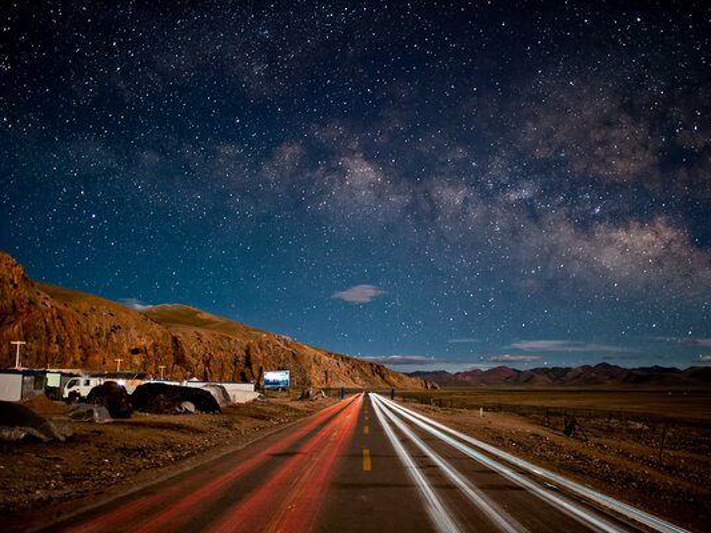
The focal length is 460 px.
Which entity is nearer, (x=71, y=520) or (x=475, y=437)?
(x=71, y=520)

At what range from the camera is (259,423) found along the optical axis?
28210 millimetres

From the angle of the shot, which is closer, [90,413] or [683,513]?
[683,513]

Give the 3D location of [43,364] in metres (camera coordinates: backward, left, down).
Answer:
(-68.58, 45.34, 14.30)

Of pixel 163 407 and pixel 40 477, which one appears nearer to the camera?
pixel 40 477

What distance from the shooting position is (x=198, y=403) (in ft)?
106

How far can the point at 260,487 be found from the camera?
9.09m

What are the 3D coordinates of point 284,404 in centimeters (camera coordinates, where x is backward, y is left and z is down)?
(-4947, 749, 1470)

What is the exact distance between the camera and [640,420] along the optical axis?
43.1m

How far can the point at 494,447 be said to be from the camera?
629 inches

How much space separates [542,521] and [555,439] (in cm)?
1882

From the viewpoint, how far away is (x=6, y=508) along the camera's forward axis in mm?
7891

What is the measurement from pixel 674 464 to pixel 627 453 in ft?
7.74

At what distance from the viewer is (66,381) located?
43801 millimetres

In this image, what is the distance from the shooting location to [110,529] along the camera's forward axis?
21.4 ft

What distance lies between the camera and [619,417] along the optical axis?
149 ft

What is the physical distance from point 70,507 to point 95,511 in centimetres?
67

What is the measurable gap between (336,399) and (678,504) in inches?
2600

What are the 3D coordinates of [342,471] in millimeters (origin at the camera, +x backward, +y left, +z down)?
(-10961, 310, 4842)

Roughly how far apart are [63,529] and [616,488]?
10.3 metres

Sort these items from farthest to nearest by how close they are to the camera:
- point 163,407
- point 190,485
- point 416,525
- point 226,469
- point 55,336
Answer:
point 55,336
point 163,407
point 226,469
point 190,485
point 416,525

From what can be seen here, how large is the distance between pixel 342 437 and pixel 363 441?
1.73 metres

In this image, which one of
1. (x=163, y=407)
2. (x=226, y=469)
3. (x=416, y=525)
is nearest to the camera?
(x=416, y=525)
